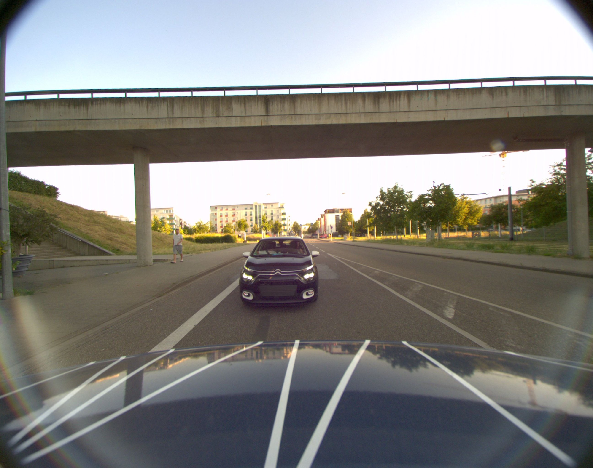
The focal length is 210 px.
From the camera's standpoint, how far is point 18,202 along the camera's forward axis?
1569 cm

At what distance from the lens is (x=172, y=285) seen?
6.49m

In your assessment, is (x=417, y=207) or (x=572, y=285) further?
(x=417, y=207)

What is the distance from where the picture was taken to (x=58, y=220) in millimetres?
9280

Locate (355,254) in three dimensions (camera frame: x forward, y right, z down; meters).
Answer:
(15.76, 4.41, 1.38)

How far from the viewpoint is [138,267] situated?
9.52m

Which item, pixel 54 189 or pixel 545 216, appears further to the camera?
pixel 545 216

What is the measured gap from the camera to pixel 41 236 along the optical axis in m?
8.55

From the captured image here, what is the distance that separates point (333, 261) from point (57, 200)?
27558mm

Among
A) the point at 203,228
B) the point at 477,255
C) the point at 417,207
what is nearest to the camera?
the point at 477,255

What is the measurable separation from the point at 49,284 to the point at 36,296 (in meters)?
2.05

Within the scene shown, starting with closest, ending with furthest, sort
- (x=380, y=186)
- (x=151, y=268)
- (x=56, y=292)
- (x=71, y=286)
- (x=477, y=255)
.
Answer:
1. (x=56, y=292)
2. (x=71, y=286)
3. (x=151, y=268)
4. (x=477, y=255)
5. (x=380, y=186)

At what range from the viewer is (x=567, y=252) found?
33.0 ft

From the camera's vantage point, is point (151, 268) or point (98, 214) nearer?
point (151, 268)

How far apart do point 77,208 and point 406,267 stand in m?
29.4

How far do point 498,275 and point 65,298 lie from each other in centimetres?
1371

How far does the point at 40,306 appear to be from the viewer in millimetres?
4895

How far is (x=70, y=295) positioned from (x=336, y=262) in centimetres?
1009

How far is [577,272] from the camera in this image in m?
7.58

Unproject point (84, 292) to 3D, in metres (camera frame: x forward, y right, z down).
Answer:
(5.94, -6.08, 1.60)

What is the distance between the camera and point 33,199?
17.5 m

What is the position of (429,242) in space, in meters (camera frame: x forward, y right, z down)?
(21.06, 13.34, 0.60)

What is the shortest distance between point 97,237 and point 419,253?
24501mm
